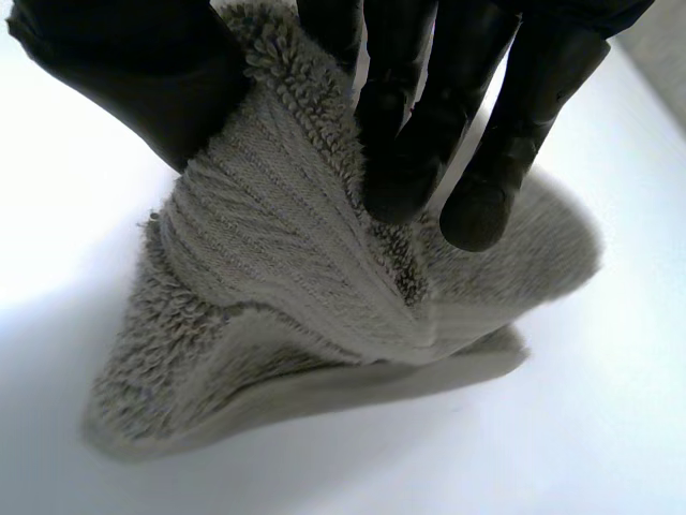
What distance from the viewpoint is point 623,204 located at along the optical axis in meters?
0.432

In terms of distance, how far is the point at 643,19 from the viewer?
0.546 m

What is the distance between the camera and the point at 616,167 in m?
0.452

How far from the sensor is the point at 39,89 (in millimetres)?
330

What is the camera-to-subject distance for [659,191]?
1.524 feet

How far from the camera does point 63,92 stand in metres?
0.334

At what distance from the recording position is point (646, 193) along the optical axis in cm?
45.4

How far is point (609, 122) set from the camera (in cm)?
48.0

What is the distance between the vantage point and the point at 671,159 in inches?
19.59
